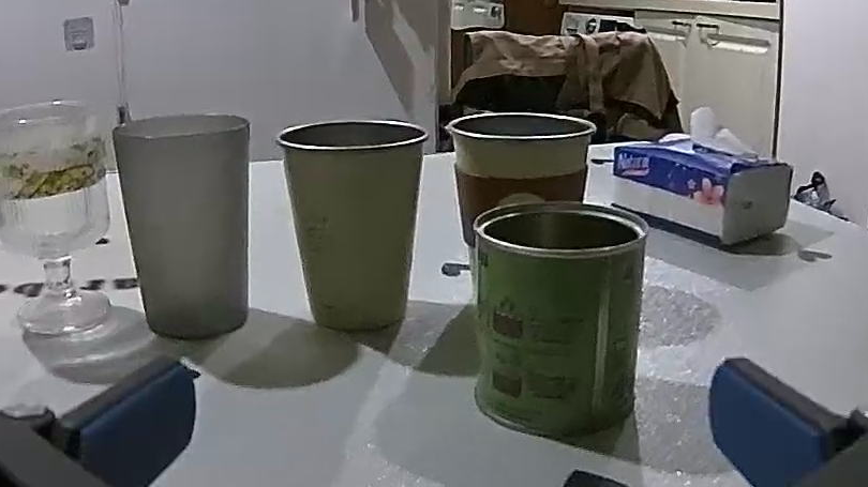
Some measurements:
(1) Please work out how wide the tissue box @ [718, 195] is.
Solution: I'd put it at 6.3 cm.
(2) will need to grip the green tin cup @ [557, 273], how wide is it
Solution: I'd put it at 6.7 cm.
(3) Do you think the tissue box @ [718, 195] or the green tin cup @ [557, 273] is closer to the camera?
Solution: The green tin cup is in front.
